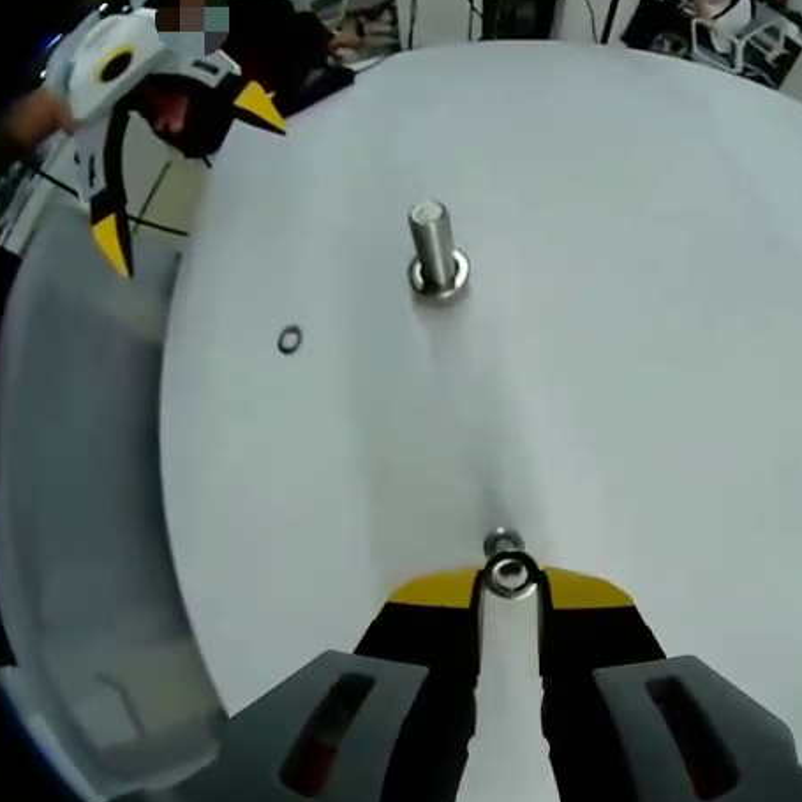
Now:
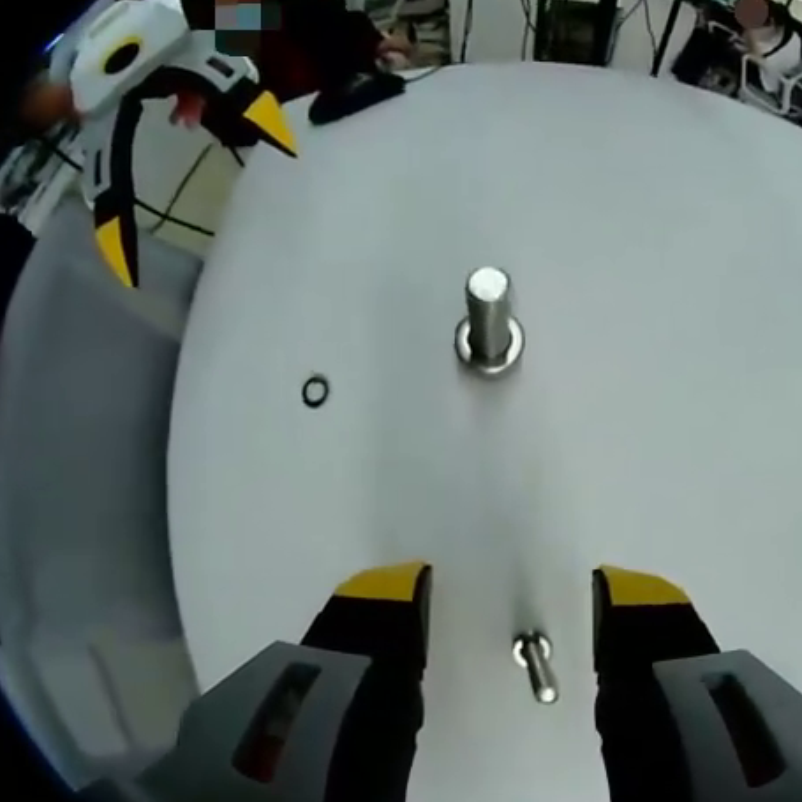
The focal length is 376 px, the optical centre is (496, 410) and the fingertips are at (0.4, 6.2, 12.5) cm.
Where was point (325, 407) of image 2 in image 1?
[299, 352]
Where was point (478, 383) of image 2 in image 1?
[432, 310]
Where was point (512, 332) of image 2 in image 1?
[457, 259]
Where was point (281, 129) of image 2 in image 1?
[270, 111]
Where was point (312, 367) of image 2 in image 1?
[286, 319]
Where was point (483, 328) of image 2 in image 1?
[429, 255]
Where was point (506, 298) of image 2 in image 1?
[446, 225]
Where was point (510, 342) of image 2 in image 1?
[457, 269]
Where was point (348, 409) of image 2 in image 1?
[319, 351]
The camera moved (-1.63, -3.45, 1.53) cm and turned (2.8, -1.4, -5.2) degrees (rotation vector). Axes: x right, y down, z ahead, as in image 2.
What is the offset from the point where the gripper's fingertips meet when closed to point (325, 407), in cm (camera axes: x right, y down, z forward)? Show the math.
In image 1: (299, 352)
Lens distortion: too large to triangulate
Estimated depth ≈ 19.5 cm
Right of the camera ≈ -9.6 cm
Down from the camera ≈ -0.2 cm
From the fingertips = (right, down, depth) − fingertips = (-9.6, -0.2, 19.5) − (0.4, 6.2, 12.5) = (-10.0, -6.4, 7.0) cm
Between the fingers? no
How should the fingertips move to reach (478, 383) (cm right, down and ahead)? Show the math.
In image 1: (432, 310)
Lens distortion: small
Corrected for the turn = (432, 310) rotated by (-2.8, 1.4, 5.2) degrees = (450, 325)
Disparity in y = 325 − 383 = -58 px
Pixels from centre = 325 − 410 = -85 px
Depth = (focal length × move down − pixels from centre × move ahead) ÷ disparity = (376 × (-3.45) − (-85) × 1.53) ÷ (-58) = (-1297.2 − (-130.05)) ÷ (-58) = -1167.15 ÷ (-58) = 20.1 cm
Right of the camera = (x − centre x) × depth ÷ focal length = (478 − 496) × 20.1 ÷ 376 = -1.0 cm
Down from the camera = (y − centre y) × depth ÷ focal length = (383 − 410) × 20.1 ÷ 376 = -1.4 cm
From the fingertips = (right, down, depth) − fingertips = (-1.0, -1.4, 20.1) − (0.4, 6.2, 12.5) = (-1.4, -7.6, 7.6) cm
Between the fingers? no
